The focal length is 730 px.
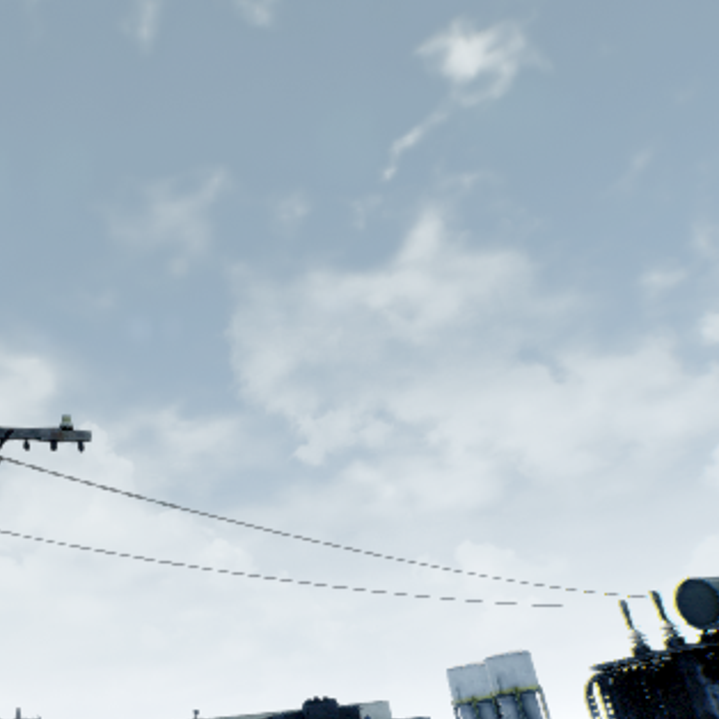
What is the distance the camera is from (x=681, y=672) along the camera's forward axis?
42.4ft

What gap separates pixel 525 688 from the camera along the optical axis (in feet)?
216

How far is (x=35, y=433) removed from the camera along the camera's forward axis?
709 cm

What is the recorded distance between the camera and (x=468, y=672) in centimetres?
7149

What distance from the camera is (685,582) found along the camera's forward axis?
12718 millimetres
